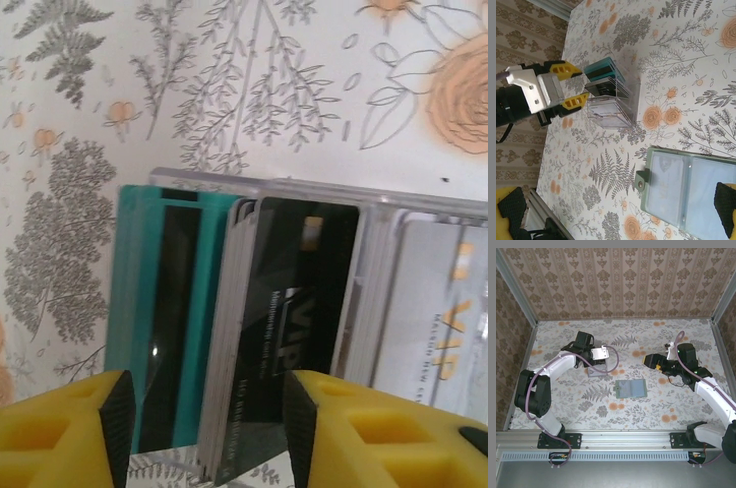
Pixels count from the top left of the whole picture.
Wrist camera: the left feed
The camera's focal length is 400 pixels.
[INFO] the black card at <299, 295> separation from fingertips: 0.04 m
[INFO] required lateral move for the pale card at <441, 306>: Right
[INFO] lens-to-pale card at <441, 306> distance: 0.12 m
